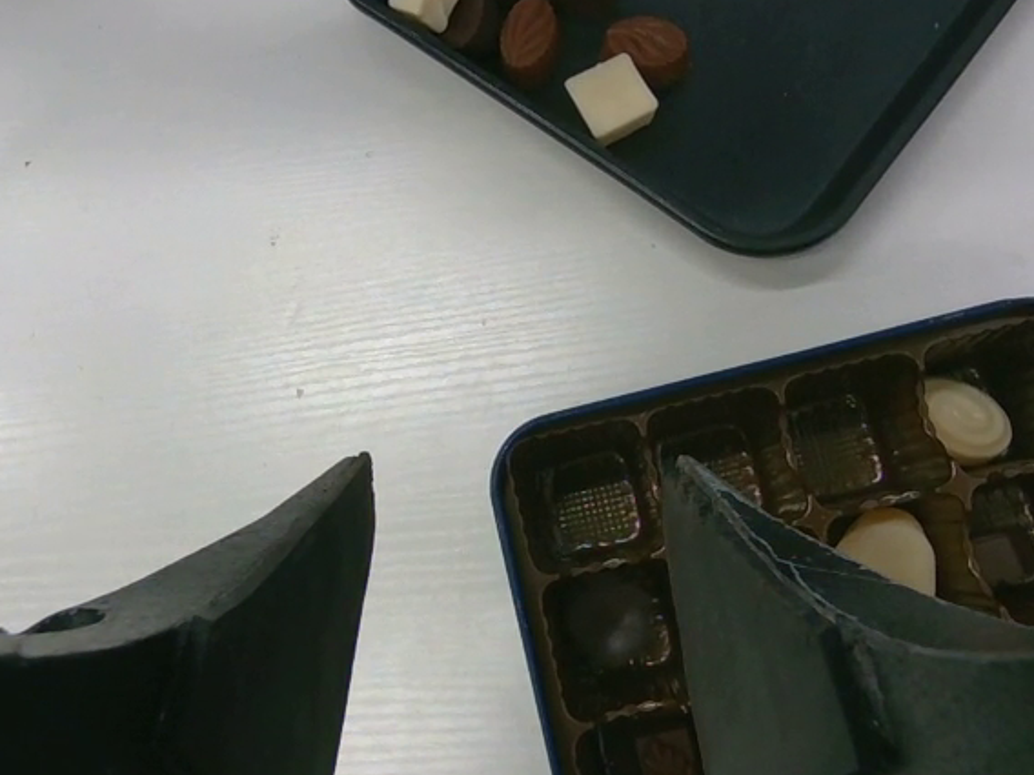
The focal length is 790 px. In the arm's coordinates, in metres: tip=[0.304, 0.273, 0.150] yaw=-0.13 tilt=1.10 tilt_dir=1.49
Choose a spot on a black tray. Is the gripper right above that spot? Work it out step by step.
Black tray: pixel (836, 30)
Spot straight below the gripper: (547, 508)
Offset right in the image ≈ 0.115 m
Offset up in the image ≈ 0.190 m
Image right, in the arm's axes = (cos(yaw), sin(yaw)) = (cos(-0.13), sin(-0.13)) = (0.992, -0.130)
Image up, in the arm's axes = (-sin(yaw), cos(yaw)) = (0.130, 0.992)
Move = offset right · image right + offset up · image up = 0.115 · (0.992, -0.130) + 0.190 · (0.130, 0.992) = (0.139, 0.174) m
Target = tip + move = (0.304, 0.273) + (0.139, 0.174) = (0.443, 0.447) m
Length of the move = √(0.139² + 0.174²) = 0.223 m
Lined up (within 0.02 m)? 0.223 ≥ 0.02, so no
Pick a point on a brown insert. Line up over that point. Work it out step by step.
Brown insert: pixel (867, 453)
Spot straight below the gripper: (547, 508)
Offset right in the image ≈ 0.110 m
Offset up in the image ≈ 0.018 m
Image right, in the arm's axes = (cos(yaw), sin(yaw)) = (cos(-0.13), sin(-0.13)) = (0.992, -0.130)
Image up, in the arm's axes = (-sin(yaw), cos(yaw)) = (0.130, 0.992)
Move = offset right · image right + offset up · image up = 0.110 · (0.992, -0.130) + 0.018 · (0.130, 0.992) = (0.111, 0.004) m
Target = tip + move = (0.304, 0.273) + (0.111, 0.004) = (0.415, 0.277) m
Length of the move = √(0.111² + 0.004²) = 0.111 m
Lined up to begin with (within 0.02 m)? 0.111 ≥ 0.02, so no
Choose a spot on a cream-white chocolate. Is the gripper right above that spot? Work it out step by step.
Cream-white chocolate: pixel (610, 93)
Spot straight below the gripper: (547, 508)
Offset right in the image ≈ 0.024 m
Offset up in the image ≈ 0.155 m
Image right, in the arm's axes = (cos(yaw), sin(yaw)) = (cos(-0.13), sin(-0.13)) = (0.992, -0.130)
Image up, in the arm's axes = (-sin(yaw), cos(yaw)) = (0.130, 0.992)
Move = offset right · image right + offset up · image up = 0.024 · (0.992, -0.130) + 0.155 · (0.130, 0.992) = (0.044, 0.151) m
Target = tip + move = (0.304, 0.273) + (0.044, 0.151) = (0.348, 0.424) m
Length of the move = √(0.044² + 0.151²) = 0.157 m
Lined up (within 0.02 m)? 0.157 ≥ 0.02, so no
